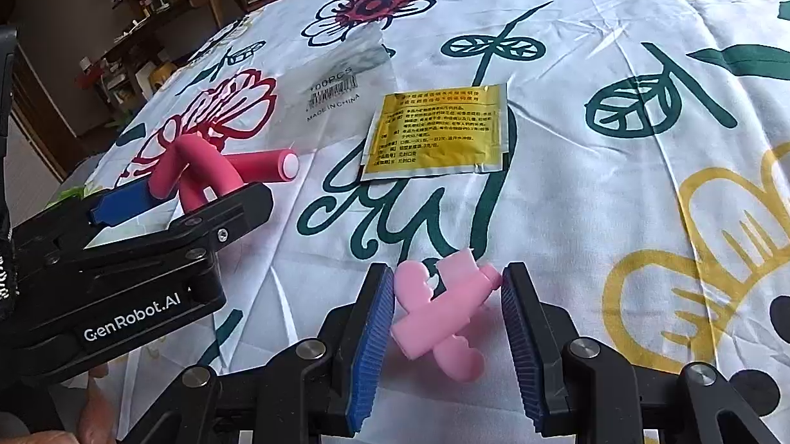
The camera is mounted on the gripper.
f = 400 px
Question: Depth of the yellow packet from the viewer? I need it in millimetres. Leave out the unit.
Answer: 193

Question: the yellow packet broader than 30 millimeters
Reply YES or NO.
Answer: YES

